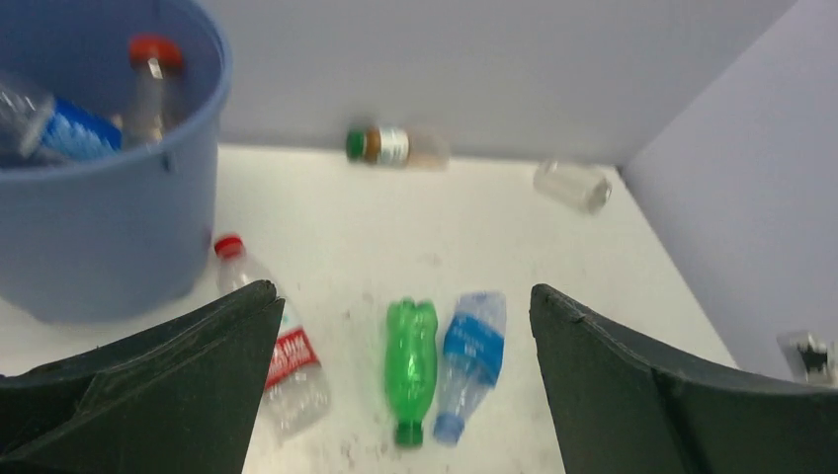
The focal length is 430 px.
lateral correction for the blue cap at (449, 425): right
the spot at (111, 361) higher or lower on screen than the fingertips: lower
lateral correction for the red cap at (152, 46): left
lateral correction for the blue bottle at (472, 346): right
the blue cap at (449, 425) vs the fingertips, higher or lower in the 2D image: lower
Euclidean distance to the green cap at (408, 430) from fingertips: 0.363 metres
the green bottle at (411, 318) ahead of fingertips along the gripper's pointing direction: 0.163 metres
